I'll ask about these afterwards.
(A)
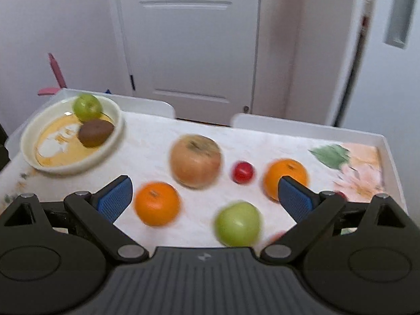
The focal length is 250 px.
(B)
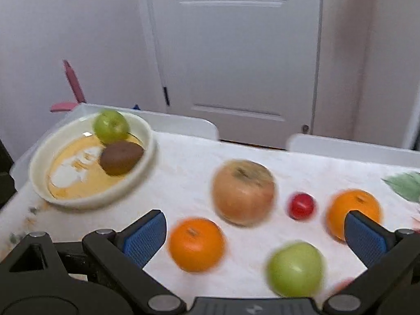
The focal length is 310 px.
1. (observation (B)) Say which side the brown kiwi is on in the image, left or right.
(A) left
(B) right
(A) left
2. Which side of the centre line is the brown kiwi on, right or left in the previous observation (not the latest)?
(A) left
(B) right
(A) left
